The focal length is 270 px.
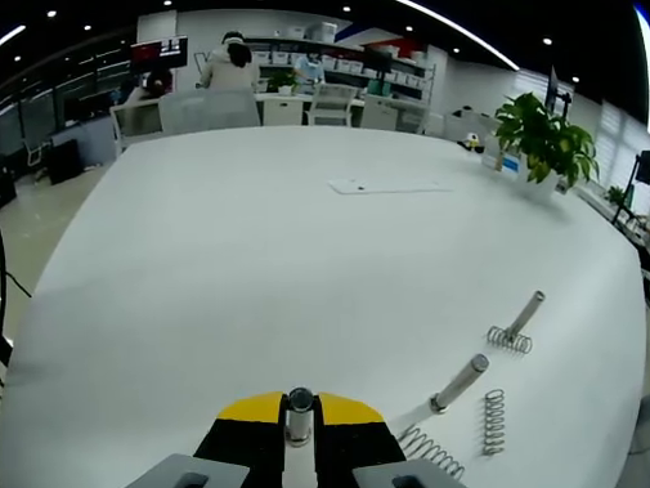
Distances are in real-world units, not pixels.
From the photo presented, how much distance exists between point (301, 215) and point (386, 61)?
4.33 metres

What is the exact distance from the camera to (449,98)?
5911mm

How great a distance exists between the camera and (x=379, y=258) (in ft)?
0.98

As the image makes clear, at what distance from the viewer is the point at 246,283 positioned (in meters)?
0.24

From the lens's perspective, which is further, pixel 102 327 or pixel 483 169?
pixel 483 169

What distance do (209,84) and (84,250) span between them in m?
2.34

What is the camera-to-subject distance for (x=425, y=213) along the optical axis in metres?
0.42

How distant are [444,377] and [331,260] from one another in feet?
0.53

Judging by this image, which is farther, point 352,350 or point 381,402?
point 352,350

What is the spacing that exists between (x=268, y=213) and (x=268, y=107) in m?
2.62

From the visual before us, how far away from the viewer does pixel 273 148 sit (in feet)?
2.10

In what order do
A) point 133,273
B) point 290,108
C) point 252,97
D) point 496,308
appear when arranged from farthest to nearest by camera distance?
point 290,108 → point 252,97 → point 496,308 → point 133,273

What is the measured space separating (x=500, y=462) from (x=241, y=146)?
755 millimetres

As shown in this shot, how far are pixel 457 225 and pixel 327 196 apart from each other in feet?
0.70

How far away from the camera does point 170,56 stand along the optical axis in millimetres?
2105

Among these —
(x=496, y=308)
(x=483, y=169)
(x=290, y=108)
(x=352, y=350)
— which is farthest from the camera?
(x=290, y=108)

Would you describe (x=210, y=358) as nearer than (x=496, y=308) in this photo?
Yes

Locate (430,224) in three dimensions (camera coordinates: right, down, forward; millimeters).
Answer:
(159, -31, 390)

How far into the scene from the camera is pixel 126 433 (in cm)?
10.7

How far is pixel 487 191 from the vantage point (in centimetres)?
61.3

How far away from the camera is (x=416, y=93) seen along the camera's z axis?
575.3cm

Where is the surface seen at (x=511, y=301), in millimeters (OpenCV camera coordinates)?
(224, 62, 263)

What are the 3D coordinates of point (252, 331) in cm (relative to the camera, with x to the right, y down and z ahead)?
(-5.6, 6.8, 19.8)
